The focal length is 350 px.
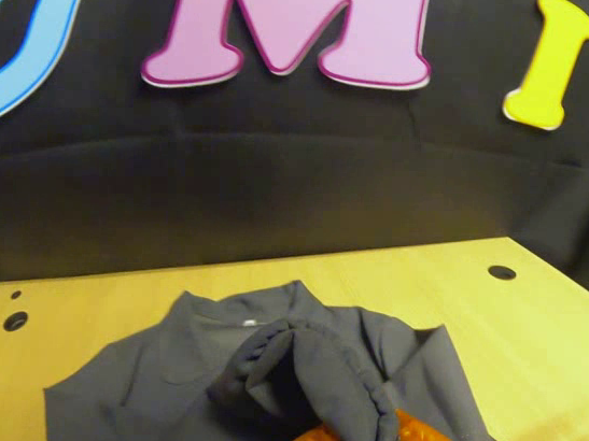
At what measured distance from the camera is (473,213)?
576 mm

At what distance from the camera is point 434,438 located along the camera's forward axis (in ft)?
0.294

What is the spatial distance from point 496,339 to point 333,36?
1.633 ft

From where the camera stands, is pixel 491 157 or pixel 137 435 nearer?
pixel 137 435

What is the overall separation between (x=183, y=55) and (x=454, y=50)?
0.352 meters

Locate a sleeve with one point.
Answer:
(316, 383)

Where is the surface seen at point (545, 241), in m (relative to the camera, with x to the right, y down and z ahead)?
(0.562, 0.040, 0.629)

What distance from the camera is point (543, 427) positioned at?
0.235 m

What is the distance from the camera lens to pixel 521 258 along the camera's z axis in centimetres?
57.5

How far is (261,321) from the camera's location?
16.60 inches

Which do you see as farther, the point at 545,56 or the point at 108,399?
the point at 545,56

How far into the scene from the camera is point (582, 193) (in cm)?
55.8

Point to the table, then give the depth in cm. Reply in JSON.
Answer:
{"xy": [569, 351], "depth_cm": 33.5}

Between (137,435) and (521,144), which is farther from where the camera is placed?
(521,144)

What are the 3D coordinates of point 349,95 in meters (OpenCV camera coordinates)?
(0.062, -0.186, 0.417)

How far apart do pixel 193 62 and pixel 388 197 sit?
1.191 feet

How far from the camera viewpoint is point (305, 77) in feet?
1.297

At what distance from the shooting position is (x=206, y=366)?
13.64 inches

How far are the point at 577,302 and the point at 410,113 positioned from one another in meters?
0.465

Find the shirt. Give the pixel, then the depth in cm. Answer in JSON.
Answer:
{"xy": [138, 415], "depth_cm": 27.5}
